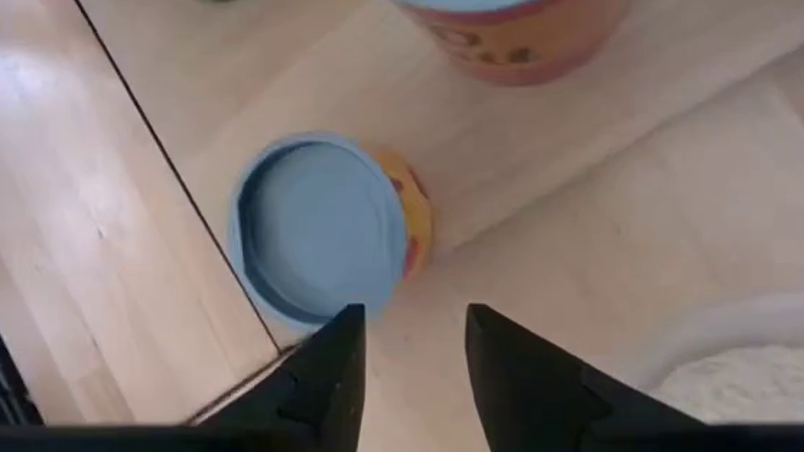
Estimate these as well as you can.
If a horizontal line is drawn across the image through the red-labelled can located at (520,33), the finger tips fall below it.
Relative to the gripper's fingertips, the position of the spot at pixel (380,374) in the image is lower.
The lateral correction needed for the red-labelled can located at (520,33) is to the right.
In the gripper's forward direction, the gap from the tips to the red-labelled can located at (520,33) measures 0.006 m.
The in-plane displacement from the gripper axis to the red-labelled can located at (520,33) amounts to 0.017 m to the right and 0.062 m up.
